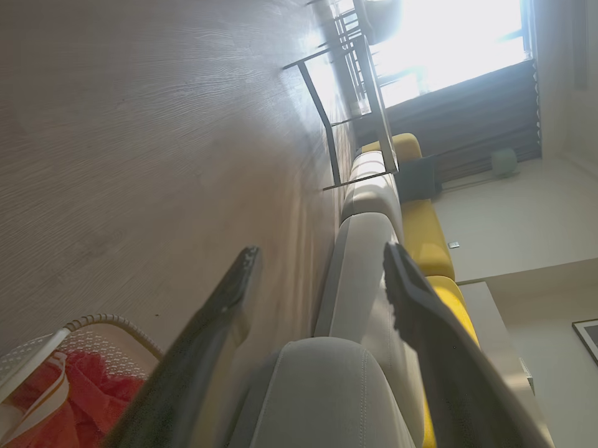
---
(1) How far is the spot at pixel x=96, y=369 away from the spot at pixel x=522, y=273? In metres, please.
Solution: 2.93 m
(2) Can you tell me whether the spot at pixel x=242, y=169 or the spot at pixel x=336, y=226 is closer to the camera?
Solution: The spot at pixel x=242, y=169
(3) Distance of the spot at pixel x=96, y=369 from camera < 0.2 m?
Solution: No
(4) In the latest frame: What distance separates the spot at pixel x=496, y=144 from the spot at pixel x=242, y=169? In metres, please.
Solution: 3.86 m
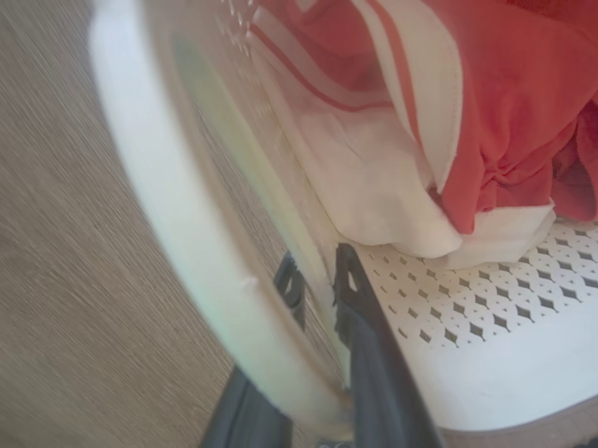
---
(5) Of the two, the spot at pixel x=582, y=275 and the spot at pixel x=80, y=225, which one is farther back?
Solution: The spot at pixel x=80, y=225
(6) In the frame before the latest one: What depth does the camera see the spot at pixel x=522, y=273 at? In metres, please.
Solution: 2.40 m
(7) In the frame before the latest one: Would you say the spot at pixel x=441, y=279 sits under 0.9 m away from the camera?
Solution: No
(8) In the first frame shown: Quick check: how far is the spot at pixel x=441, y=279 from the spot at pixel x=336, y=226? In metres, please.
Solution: 0.82 m
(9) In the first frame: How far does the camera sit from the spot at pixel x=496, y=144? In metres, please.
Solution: 3.64 m
